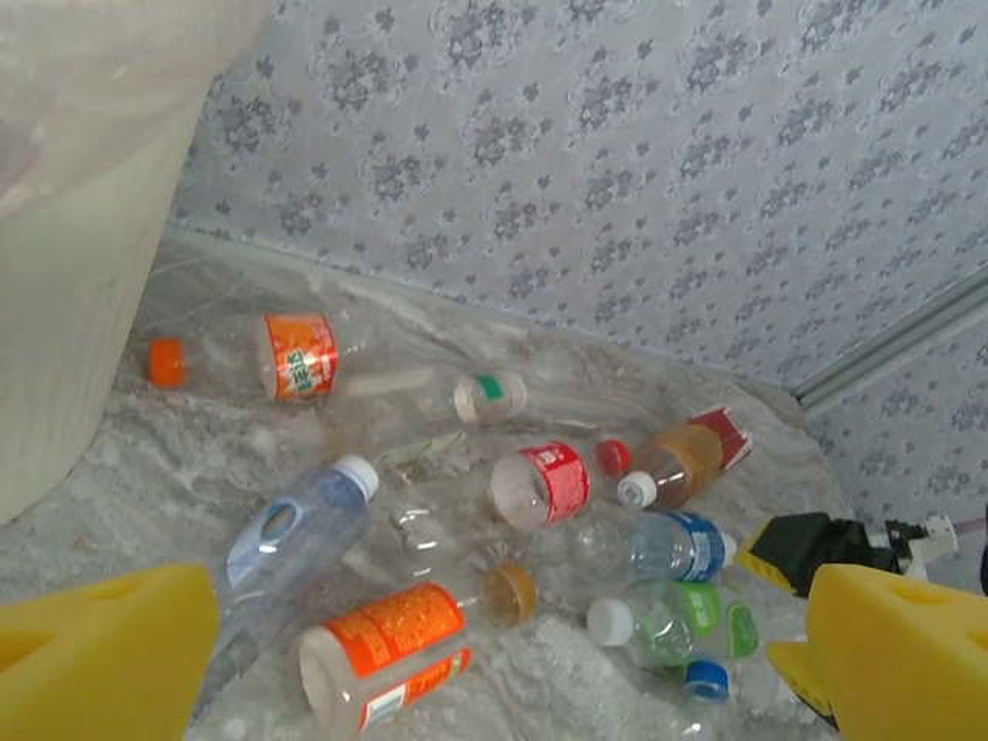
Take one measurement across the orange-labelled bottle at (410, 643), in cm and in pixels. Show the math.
Physical size ≈ 15.5 cm
Opposite edges: (305, 696), (533, 582)
Apparent size = √((533 - 305)² + (696 - 582)²) = 255 px
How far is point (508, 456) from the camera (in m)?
0.47
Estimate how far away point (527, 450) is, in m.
0.46
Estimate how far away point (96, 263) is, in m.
0.19
